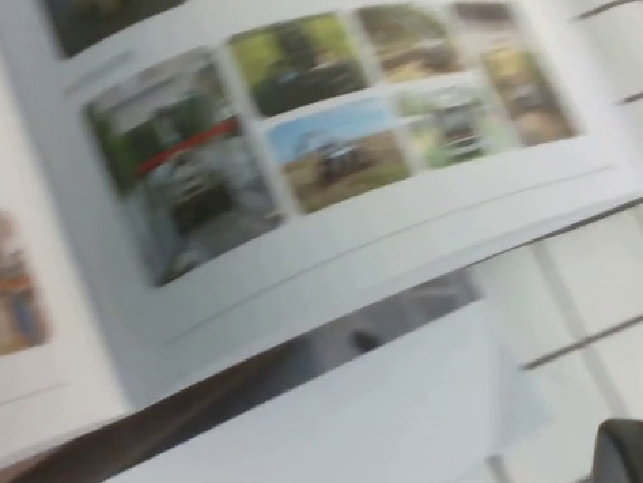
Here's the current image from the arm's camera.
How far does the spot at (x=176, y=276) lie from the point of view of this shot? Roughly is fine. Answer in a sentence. That's 244 millimeters.
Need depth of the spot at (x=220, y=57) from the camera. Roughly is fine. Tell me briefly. Roughly 272 millimeters.
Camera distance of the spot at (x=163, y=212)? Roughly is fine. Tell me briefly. 250 millimeters from the camera.
